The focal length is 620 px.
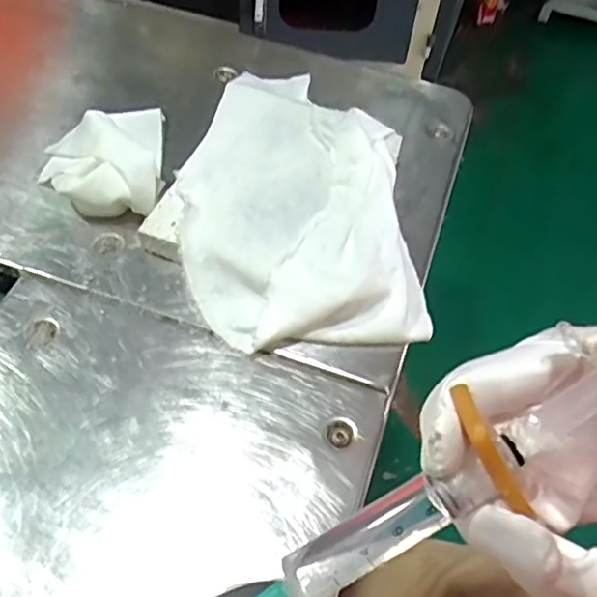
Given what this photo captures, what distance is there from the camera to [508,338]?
5.374 feet

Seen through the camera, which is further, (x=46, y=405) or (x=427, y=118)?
(x=427, y=118)

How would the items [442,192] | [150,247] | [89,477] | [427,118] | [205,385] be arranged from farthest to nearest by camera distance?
[427,118] > [442,192] > [150,247] > [205,385] > [89,477]

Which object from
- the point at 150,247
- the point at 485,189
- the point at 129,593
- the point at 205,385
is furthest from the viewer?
the point at 485,189

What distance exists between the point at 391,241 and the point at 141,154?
0.171 m

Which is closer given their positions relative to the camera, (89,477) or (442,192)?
(89,477)

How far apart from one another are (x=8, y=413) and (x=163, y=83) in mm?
309

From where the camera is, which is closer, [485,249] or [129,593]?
[129,593]

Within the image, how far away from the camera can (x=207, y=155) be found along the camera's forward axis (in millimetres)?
423

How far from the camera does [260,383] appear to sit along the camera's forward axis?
1.145ft

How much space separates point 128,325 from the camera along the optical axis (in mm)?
366

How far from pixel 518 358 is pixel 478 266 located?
4.452 ft

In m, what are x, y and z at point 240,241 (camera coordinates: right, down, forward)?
(-0.036, -0.035, 0.382)

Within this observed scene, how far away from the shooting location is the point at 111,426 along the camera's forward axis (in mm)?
329

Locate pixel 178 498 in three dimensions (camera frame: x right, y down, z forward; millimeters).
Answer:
(-60, 100, 311)

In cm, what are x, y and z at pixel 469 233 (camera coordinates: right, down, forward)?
(40.3, -15.4, 147.4)

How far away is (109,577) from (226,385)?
110 mm

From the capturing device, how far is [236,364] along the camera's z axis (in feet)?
1.157

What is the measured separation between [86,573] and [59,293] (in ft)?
0.538

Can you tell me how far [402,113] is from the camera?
0.503m

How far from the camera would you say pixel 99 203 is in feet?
1.306

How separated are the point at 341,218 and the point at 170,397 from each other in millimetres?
152

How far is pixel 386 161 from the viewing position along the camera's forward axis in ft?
1.401
